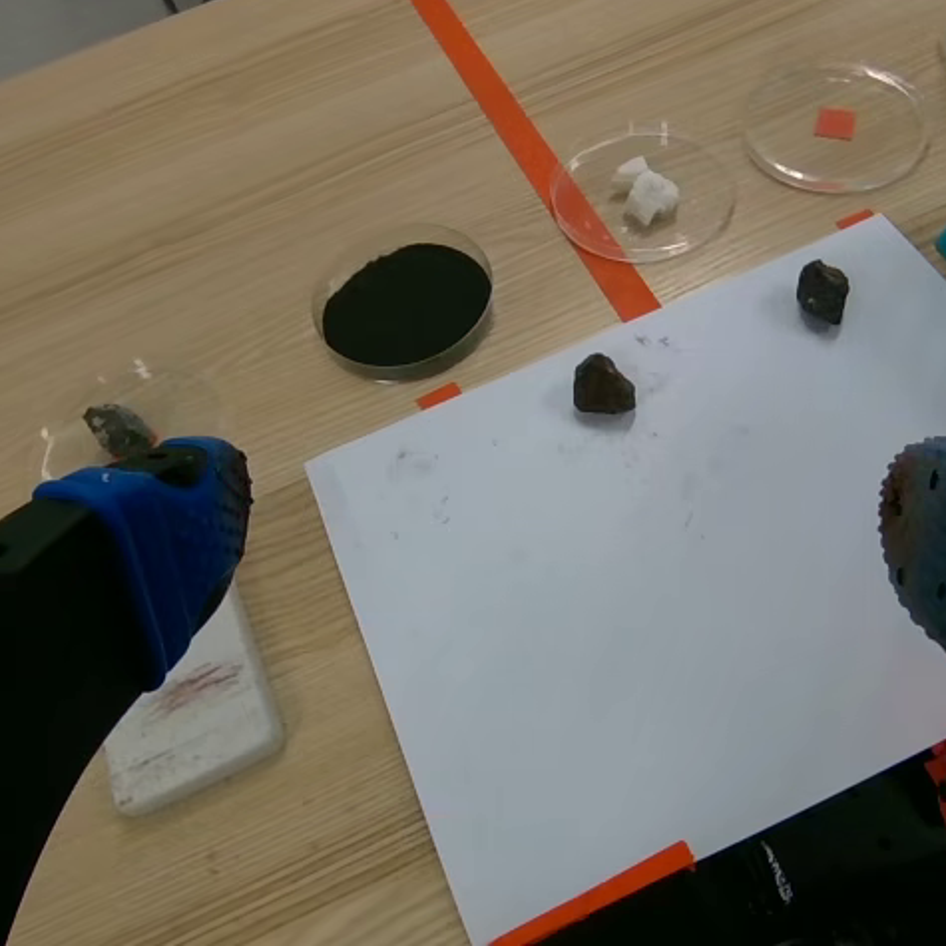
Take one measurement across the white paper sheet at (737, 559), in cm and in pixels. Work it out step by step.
Physical span ≈ 21.1 cm
Edges: (633, 323), (839, 790)
Span in pixels = √((839 − 633)² + (790 − 323)²) = 510 px
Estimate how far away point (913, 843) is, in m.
0.252
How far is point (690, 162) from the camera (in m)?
0.410
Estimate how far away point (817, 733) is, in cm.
27.2
